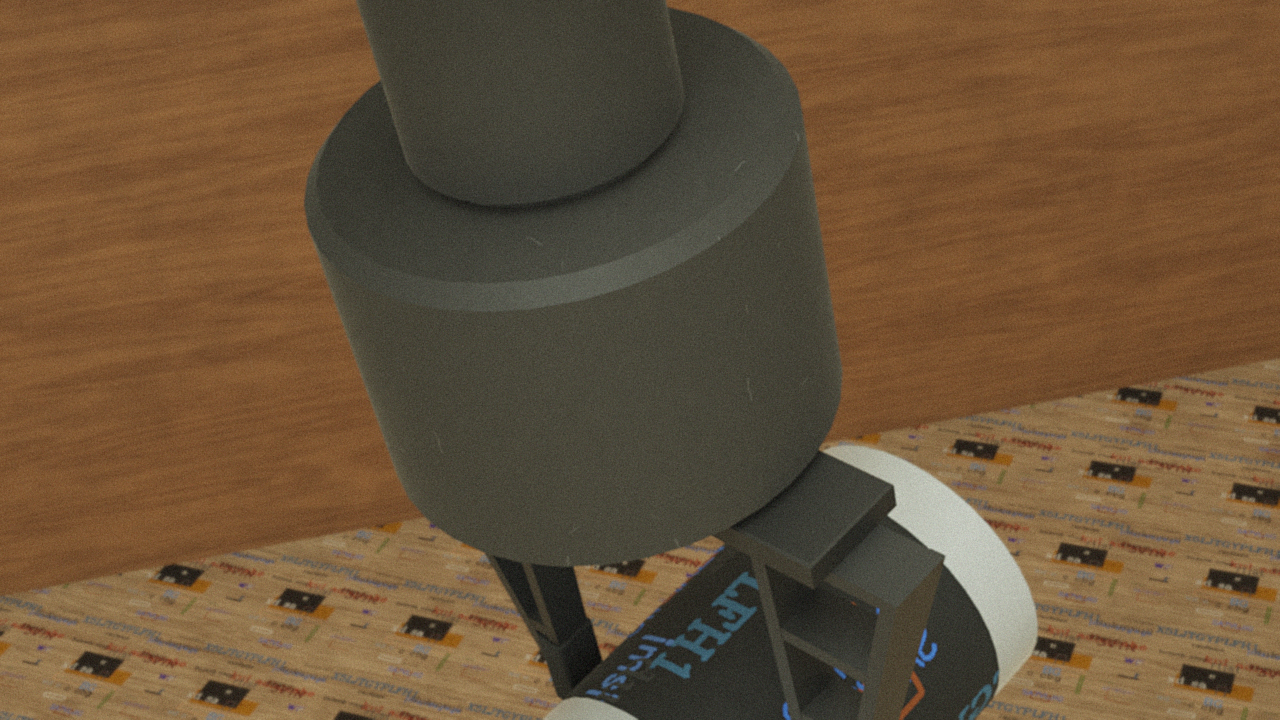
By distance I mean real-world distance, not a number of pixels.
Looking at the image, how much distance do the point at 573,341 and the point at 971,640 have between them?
169 millimetres

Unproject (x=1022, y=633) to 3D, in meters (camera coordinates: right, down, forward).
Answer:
(0.085, 0.061, 0.453)

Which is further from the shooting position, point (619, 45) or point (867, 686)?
point (867, 686)

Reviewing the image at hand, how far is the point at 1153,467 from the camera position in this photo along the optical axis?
2.23m

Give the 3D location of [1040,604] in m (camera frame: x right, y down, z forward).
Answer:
(0.403, 0.246, 2.056)

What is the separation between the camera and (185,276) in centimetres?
205.7

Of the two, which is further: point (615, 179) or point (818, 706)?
point (818, 706)

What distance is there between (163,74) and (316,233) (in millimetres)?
1685

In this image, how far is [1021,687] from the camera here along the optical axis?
77.05 inches

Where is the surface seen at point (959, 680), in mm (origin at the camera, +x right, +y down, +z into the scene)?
(69, 69, 439)

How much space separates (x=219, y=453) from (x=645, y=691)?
1812mm

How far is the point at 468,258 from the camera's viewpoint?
12.18 inches

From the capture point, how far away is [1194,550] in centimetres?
210.7

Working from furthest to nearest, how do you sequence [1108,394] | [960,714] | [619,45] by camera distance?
1. [1108,394]
2. [960,714]
3. [619,45]

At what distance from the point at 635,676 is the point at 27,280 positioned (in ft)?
5.64

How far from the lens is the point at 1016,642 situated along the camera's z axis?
452 millimetres

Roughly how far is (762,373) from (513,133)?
0.06m

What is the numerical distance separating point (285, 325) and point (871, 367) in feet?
2.13

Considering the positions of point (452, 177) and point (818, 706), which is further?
point (818, 706)

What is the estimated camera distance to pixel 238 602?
2.17 m

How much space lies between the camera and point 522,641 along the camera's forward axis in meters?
2.08

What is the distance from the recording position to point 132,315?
2068mm

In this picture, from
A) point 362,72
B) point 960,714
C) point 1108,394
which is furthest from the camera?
point 1108,394
